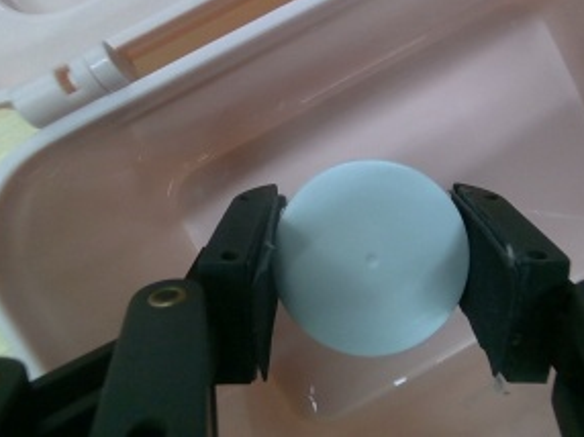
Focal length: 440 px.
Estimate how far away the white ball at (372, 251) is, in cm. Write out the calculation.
Physical size: about 3.9 cm
Edges: (372, 162), (372, 354)
Size in pixels = 354 - 162 = 192 px
Depth = focal length * physical size / size in pixels = 440 * 3.9 / 192 = 8.9 cm
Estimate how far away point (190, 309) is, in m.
0.07
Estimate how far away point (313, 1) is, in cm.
8.8
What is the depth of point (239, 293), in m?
0.07
